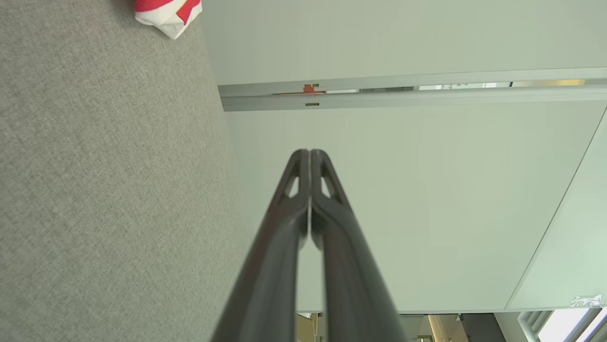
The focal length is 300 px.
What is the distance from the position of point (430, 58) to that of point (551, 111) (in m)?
0.361

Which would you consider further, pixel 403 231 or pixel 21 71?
pixel 403 231

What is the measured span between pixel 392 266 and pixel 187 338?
37.94 inches

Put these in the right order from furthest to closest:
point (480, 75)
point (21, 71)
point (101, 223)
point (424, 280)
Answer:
1. point (424, 280)
2. point (480, 75)
3. point (101, 223)
4. point (21, 71)

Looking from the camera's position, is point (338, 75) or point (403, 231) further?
point (403, 231)

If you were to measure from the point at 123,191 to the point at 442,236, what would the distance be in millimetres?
1034

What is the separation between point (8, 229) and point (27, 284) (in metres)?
0.031

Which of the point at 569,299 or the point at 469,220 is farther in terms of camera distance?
the point at 569,299

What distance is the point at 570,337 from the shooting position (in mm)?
3134

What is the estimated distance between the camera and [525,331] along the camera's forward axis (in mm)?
3383

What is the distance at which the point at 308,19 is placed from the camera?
624 mm

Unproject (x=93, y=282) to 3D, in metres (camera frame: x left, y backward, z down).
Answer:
(0.131, -0.189, 0.070)

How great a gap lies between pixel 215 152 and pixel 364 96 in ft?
1.531

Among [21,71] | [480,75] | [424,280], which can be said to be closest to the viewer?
[21,71]

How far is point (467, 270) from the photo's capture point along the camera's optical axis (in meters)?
1.141

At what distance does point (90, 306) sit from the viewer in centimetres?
18.7

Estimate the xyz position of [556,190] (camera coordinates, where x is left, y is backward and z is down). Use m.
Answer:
(-0.765, -0.894, 0.059)

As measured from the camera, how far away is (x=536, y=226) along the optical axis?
98.9 centimetres

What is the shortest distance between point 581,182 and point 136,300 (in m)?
1.156

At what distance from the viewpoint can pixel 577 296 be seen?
124.2 cm

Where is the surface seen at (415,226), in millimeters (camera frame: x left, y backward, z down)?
(-370, -1003, 177)

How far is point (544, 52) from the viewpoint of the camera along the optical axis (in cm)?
65.0

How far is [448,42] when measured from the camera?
0.645 m
